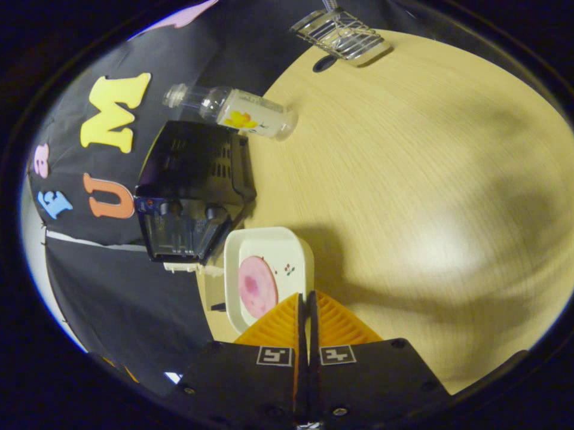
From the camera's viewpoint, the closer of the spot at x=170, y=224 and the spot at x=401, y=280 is the spot at x=401, y=280.
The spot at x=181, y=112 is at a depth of 47.6 cm.
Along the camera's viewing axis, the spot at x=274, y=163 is 28.4 cm out.
